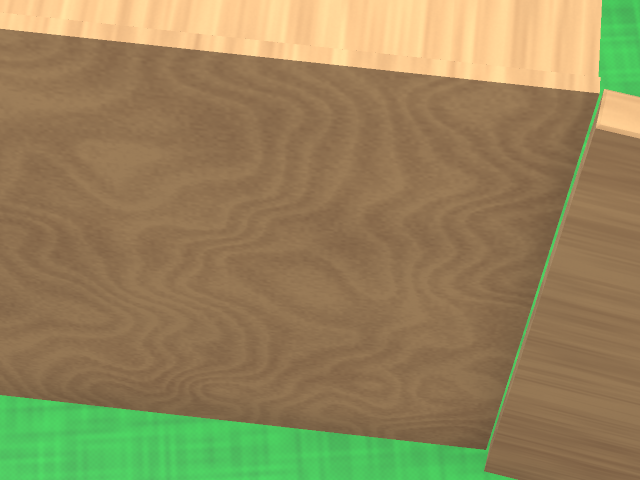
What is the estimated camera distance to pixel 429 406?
758 millimetres

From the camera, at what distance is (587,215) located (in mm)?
568

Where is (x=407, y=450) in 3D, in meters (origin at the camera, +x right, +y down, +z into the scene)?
(0.039, 0.094, 0.796)

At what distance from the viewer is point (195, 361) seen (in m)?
0.74

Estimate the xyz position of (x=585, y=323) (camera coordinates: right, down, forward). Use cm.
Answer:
(9.4, 3.0, 63.6)

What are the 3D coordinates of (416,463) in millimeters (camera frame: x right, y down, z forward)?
(43, 99, 793)

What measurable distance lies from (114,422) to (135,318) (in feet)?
0.34

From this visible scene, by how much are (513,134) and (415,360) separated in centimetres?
18.4

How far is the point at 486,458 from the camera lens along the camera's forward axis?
795mm

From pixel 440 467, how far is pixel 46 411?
17.7 cm

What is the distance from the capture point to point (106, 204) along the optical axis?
24.59 inches

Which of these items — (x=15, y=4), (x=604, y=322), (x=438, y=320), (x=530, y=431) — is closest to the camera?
(x=15, y=4)

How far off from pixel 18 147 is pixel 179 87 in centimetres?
7.5

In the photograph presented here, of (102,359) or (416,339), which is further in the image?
(102,359)

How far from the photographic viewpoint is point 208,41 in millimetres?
530

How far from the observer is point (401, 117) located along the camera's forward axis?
1.806 ft

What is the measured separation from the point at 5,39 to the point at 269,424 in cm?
30.7

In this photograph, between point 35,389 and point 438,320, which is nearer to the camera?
point 438,320

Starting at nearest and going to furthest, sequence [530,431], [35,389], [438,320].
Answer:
[438,320] → [530,431] → [35,389]

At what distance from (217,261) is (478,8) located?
0.16 meters

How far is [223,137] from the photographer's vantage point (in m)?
0.57

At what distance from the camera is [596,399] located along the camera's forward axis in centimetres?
69.1
